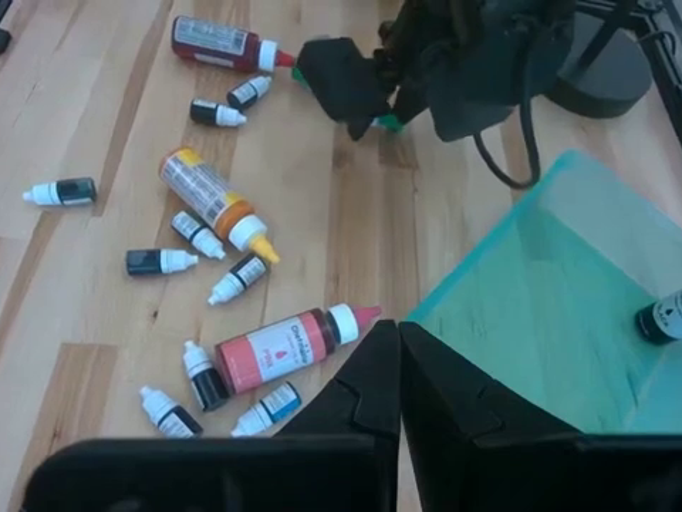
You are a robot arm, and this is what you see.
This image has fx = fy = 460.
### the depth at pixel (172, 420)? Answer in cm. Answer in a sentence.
The estimated depth of pixel (172, 420) from the camera is 28.8cm.

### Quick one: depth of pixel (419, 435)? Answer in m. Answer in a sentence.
In camera coordinates, pixel (419, 435) has a depth of 0.082m.

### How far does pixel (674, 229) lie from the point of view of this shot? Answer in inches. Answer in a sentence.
The camera is separated from pixel (674, 229) by 14.4in.

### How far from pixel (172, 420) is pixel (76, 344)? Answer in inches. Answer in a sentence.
As the crow flies, pixel (76, 344) to pixel (172, 420) is 3.6in.

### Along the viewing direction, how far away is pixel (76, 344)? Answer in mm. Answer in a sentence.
The range from the camera to pixel (76, 344) is 318mm.

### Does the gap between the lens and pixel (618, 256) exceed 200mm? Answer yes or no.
Yes

